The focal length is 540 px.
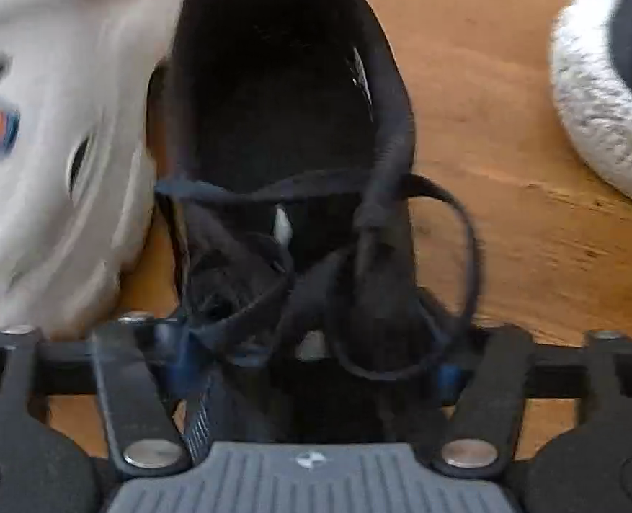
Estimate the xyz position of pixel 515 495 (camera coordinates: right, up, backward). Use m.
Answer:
(0.024, -0.029, -0.057)

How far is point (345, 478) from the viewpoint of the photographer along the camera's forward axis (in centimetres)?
5.9

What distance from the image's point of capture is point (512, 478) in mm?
60

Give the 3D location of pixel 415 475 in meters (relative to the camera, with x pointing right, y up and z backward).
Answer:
(0.012, -0.026, -0.059)

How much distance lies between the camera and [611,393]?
0.071 m

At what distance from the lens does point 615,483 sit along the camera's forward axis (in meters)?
0.051

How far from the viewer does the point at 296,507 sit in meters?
0.053

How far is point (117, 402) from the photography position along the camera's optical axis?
2.87 inches

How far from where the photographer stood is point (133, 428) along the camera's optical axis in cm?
6.7

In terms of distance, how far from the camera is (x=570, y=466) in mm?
56

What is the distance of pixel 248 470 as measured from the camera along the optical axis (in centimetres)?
6.0
